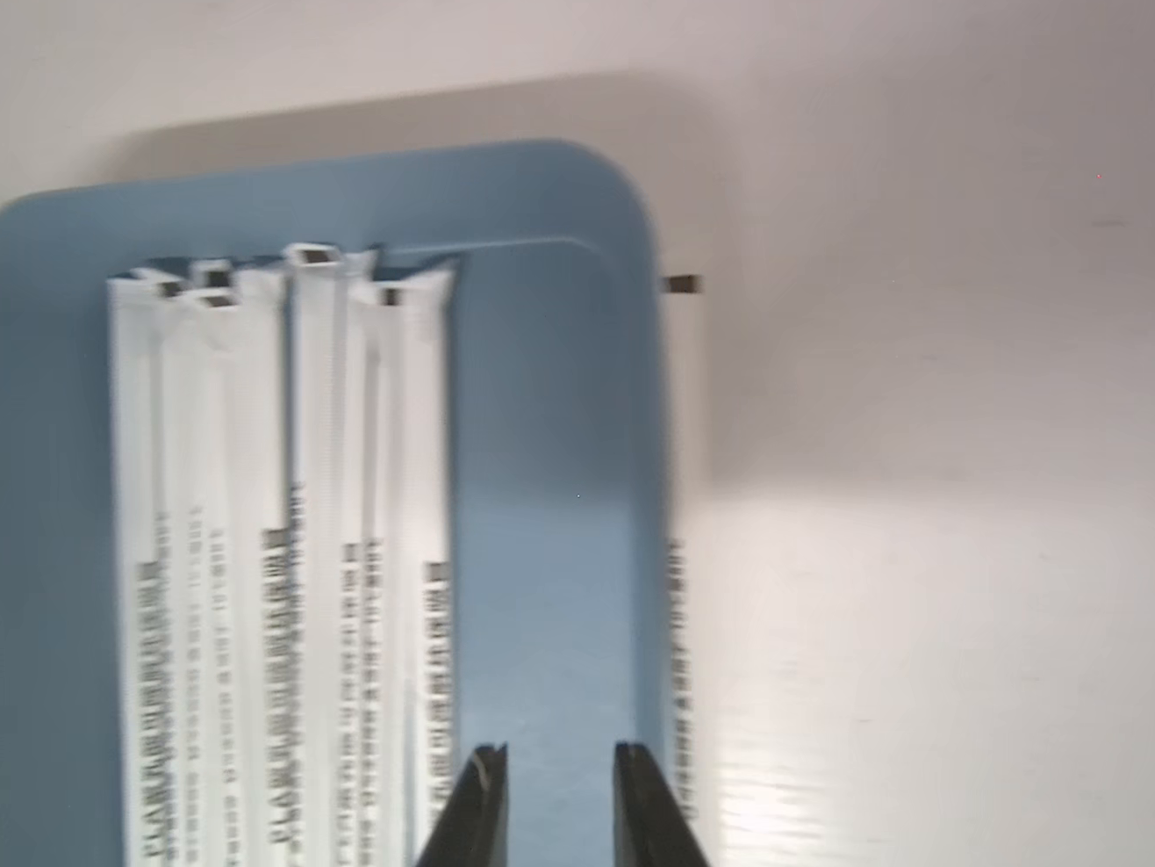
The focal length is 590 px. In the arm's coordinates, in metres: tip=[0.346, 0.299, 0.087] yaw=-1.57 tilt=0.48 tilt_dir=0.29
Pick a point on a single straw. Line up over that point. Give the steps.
Single straw: pixel (681, 648)
Spot straight below the gripper: (584, 632)
Error right in the picture ≈ 0.028 m
Error up in the picture ≈ -0.004 m
Picture right, in the arm's axes = (cos(yaw), sin(yaw)) = (cos(-1.57), sin(-1.57)) = (0.001, -1.000)
Picture up, in the arm's axes = (-sin(yaw), cos(yaw)) = (1.000, 0.001)
Move = error right × picture right + error up × picture up = 0.028 × (0.001, -1.000) + (-0.004) × (1.000, 0.001) = (-0.004, -0.028) m
Goal = tip + move = (0.346, 0.299) + (-0.004, -0.028) = (0.342, 0.271) m
Distance to move = √((-0.004)² + (-0.028)²) = 0.028 m
Lined up already (within 0.02 m)? 0.028 ≥ 0.02, so no
